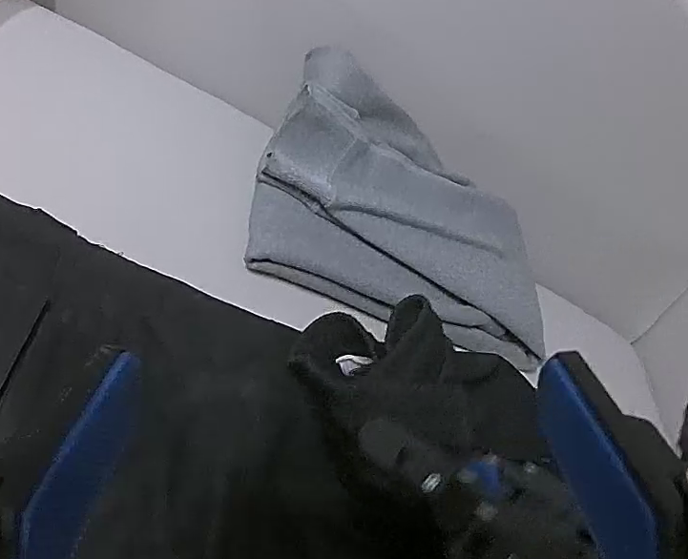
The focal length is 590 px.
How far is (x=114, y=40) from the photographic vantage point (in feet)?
1.821

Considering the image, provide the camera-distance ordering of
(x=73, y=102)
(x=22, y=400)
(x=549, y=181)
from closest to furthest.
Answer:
(x=22, y=400) → (x=73, y=102) → (x=549, y=181)

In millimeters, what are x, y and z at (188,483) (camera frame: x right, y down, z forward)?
(-94, 126, 336)

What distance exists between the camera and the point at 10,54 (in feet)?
1.498

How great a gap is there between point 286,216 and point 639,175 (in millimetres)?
453

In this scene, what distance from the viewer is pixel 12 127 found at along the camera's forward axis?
421 mm

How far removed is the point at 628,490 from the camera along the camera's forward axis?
7.8 cm

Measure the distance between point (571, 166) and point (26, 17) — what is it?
25.08 inches

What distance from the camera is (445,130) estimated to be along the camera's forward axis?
2.051 feet

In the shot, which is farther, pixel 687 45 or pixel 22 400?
pixel 687 45

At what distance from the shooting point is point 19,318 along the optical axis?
0.323m

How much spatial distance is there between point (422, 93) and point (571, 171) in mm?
212

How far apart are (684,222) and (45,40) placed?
0.819 metres

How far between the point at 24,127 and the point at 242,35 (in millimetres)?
245

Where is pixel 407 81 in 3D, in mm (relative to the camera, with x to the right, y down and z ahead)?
(68, -207, 590)

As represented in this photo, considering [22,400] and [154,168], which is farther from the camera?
[154,168]

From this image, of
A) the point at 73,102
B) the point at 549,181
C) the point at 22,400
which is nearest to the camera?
the point at 22,400

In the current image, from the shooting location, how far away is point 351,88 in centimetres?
58.7

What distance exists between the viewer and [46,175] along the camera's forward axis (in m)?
0.420

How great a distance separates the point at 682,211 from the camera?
0.701 m

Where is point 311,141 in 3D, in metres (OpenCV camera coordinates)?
(-0.032, -0.137, 0.572)

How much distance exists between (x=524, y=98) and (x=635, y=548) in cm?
60.2

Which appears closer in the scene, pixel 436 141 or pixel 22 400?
pixel 22 400
